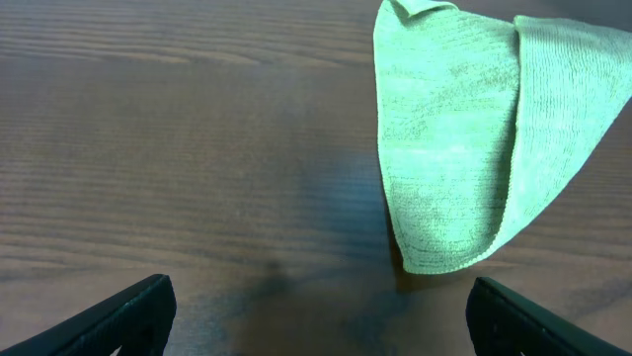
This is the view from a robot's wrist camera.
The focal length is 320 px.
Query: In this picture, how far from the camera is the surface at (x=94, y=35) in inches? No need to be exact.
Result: 12 inches
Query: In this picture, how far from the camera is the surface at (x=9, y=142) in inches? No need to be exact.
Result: 9 inches
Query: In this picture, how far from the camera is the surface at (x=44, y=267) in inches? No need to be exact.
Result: 7 inches
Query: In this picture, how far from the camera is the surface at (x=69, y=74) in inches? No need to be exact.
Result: 10 inches
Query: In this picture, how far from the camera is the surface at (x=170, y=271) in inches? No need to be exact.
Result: 7 inches
